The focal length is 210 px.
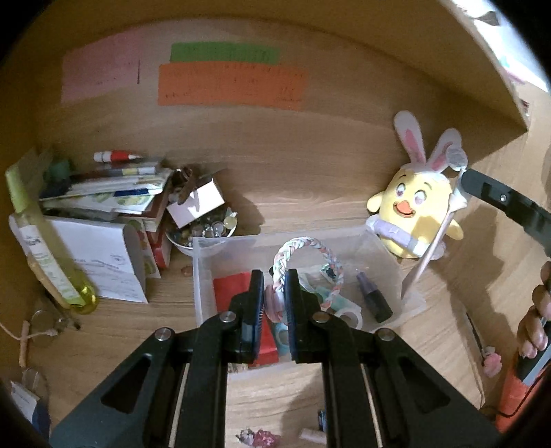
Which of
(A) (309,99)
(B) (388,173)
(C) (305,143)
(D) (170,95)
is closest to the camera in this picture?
(D) (170,95)

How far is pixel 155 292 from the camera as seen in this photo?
249mm

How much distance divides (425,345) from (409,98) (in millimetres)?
427

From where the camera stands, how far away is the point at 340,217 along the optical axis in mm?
436

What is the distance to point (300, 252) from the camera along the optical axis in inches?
11.84

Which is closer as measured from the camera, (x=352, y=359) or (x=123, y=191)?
(x=352, y=359)

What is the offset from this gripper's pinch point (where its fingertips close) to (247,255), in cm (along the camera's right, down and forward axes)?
(-3.6, 0.7, 14.2)

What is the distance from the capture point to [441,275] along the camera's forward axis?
0.338 metres

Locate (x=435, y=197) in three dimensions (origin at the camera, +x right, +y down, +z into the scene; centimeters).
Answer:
(27.3, -4.3, 28.2)

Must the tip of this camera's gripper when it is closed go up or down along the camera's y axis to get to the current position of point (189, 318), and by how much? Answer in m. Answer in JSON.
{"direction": "down", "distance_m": 0.085}

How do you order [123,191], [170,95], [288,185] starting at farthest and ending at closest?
[288,185]
[170,95]
[123,191]

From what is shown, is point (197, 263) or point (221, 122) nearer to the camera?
point (197, 263)

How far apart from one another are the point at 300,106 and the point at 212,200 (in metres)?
0.184

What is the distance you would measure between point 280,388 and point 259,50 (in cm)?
41.1

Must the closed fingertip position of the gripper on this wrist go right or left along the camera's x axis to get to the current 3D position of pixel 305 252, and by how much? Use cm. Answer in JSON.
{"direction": "right", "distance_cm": 4.5}

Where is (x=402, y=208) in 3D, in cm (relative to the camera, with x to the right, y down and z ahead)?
(22.4, -2.5, 32.3)

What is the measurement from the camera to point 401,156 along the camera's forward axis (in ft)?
1.211

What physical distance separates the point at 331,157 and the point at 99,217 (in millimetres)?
348

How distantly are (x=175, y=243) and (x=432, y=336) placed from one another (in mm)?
416

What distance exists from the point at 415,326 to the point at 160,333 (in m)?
0.346

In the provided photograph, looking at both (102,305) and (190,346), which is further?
(102,305)

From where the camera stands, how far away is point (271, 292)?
12.1 cm

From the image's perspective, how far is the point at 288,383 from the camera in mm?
186

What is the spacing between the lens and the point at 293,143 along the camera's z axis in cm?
31.3

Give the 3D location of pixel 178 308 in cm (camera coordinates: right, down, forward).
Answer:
(-12.5, 11.1, 24.0)

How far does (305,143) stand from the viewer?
317 mm

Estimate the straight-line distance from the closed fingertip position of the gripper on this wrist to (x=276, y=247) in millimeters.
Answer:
146
